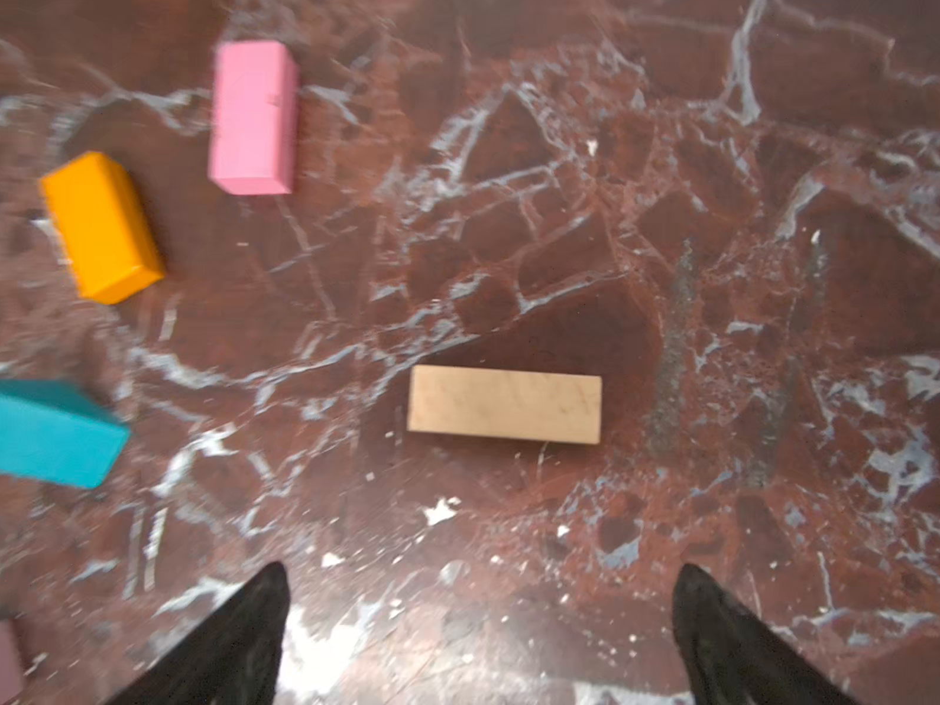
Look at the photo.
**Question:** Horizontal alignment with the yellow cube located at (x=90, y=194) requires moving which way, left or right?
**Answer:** left

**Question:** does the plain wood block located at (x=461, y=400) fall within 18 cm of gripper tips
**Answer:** Yes.

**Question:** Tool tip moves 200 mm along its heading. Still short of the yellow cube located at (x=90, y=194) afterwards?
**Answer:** No.

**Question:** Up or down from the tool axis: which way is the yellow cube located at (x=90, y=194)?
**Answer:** Up.

